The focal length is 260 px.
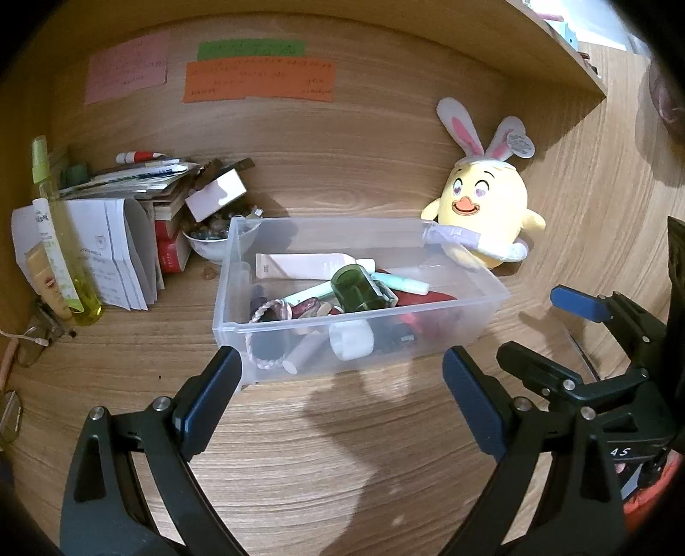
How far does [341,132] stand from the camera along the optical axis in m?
0.339

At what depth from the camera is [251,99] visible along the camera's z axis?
0.277 meters

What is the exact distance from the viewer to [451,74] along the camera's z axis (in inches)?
12.06

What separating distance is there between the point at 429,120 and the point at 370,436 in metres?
0.432

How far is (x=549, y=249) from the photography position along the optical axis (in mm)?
322

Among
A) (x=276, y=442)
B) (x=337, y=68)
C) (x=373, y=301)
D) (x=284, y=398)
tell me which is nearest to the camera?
(x=276, y=442)

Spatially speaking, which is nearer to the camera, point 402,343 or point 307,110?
point 402,343

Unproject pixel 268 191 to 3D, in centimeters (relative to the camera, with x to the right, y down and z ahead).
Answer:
(-10.9, -12.5, 36.2)

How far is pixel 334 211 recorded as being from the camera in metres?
0.410

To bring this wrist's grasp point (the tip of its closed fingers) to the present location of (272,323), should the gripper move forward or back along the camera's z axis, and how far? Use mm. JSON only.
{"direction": "forward", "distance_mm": 28}

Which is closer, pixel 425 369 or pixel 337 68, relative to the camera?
pixel 425 369

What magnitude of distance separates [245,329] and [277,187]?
27.0 cm

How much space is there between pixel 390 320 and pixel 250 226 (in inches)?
7.18

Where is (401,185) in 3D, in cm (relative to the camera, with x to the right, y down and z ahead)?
(9.9, -15.2, 41.5)

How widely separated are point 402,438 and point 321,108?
1.285ft

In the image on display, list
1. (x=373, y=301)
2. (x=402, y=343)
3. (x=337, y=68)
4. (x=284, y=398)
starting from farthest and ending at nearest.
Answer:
(x=337, y=68)
(x=373, y=301)
(x=402, y=343)
(x=284, y=398)

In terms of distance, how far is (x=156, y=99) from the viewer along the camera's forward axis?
22.6 cm

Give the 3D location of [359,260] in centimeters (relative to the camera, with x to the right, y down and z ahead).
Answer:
(2.1, -2.1, 32.5)

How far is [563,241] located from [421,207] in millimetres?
259

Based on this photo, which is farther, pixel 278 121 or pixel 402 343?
pixel 278 121

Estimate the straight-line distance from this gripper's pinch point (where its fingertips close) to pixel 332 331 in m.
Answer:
0.045

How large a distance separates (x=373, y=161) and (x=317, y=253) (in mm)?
183

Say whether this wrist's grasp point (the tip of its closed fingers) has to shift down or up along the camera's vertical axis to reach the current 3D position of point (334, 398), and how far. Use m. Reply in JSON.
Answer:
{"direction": "down", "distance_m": 0.064}

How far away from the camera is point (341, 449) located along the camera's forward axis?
16.2 centimetres

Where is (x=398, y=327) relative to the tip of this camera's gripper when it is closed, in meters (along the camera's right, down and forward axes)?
(0.043, 0.004, 0.064)

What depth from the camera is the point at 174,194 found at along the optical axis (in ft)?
0.767

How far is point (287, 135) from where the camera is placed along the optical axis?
32.2 cm
